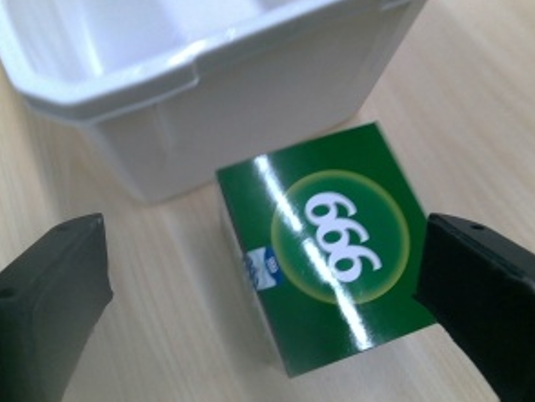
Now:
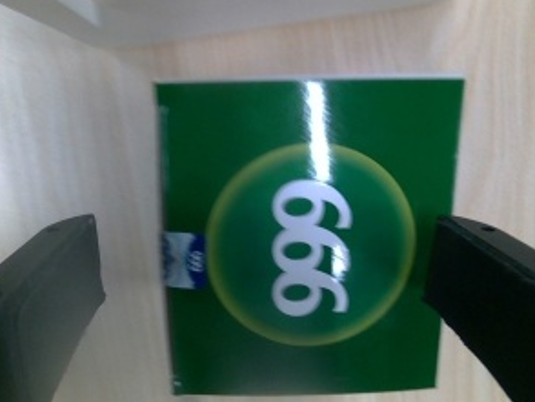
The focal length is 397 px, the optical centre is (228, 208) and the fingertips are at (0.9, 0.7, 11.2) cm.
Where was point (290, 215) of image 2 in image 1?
[318, 216]
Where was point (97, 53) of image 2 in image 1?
[151, 212]
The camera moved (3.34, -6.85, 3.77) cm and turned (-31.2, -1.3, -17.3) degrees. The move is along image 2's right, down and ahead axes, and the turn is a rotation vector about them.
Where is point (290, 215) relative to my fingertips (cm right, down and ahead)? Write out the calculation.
Same point in image 1: (318, 216)
Lens distortion: small
With the camera's turn undone = (318, 216) rotated by (31.2, 1.3, 17.3) degrees = (369, 16)
Disparity in y = 16 - 215 = -199 px
Pixels from centre = 16 - 208 = -192 px
Depth = (focal length · move down - pixels from centre · move ahead) / disparity = (397 · (-6.85) - (-192) · 3.77) / (-199) = (-2719.45 - (-723.84)) / (-199) = -1995.61 / (-199) = 10.0 cm
Right of the camera = (x - centre x) · depth / focal length = (290 - 228) · 10.0 / 397 = 1.6 cm
Down from the camera = (y - centre y) · depth / focal length = (215 - 208) · 10.0 / 397 = 0.2 cm
Offset = (right, down, depth) - fingertips = (1.6, 0.2, 10.0) - (0.9, 0.7, 11.2) = (0.7, -0.5, -1.2) cm
Between the fingers? yes
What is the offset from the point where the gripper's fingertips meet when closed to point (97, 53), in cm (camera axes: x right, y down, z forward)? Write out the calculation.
Same point in image 1: (151, 212)
Lens distortion: small
With the camera's turn undone = (151, 212) rotated by (31.2, 1.3, 17.3) degrees = (187, -51)
Disparity in y = -51 - 53 = -104 px
Pixels from centre = -51 - 208 = -259 px
Depth = (focal length · move down - pixels from centre · move ahead) / disparity = (397 · (-6.85) - (-259) · 3.77) / (-104) = (-2719.45 - (-976.43)) / (-104) = -1743.02 / (-104) = 16.8 cm
Right of the camera = (x - centre x) · depth / focal length = (97 - 228) · 16.8 / 397 = -5.5 cm
Down from the camera = (y - centre y) · depth / focal length = (53 - 208) · 16.8 / 397 = -6.6 cm
Offset = (right, down, depth) - fingertips = (-5.5, -6.6, 16.8) - (0.9, 0.7, 11.2) = (-6.4, -7.3, 5.6) cm
Between the fingers? no
